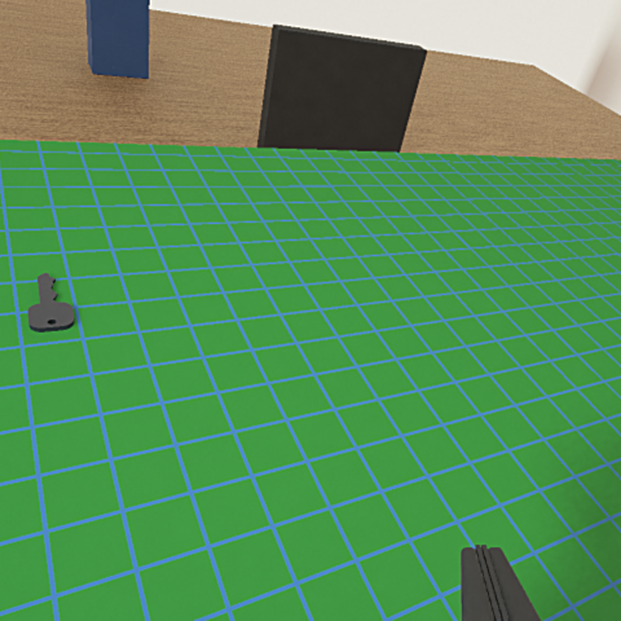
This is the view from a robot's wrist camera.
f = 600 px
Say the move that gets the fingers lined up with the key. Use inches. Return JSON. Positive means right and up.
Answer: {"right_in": -7.7, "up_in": 1.1}
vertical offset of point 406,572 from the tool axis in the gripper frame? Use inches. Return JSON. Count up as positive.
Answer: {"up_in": -2.9}
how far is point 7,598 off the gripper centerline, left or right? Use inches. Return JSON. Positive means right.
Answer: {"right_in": -5.8}
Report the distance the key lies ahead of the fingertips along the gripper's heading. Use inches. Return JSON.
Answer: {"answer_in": 7.8}
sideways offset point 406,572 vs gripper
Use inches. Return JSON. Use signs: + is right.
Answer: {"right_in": -0.4}
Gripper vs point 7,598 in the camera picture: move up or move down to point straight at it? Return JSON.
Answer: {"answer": "down"}
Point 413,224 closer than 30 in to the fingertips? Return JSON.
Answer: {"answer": true}
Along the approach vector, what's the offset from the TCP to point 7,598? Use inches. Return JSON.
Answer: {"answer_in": 3.2}
